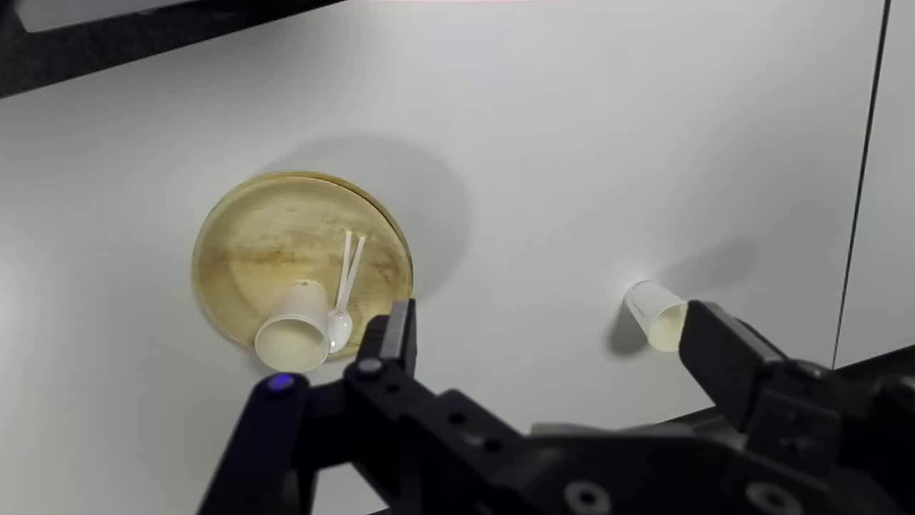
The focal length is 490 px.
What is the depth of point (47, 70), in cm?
49.7
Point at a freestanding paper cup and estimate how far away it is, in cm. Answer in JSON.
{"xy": [655, 306], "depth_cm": 66.3}
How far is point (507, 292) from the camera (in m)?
0.687
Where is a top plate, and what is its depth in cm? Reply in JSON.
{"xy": [277, 224], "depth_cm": 56.2}
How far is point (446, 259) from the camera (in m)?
0.648
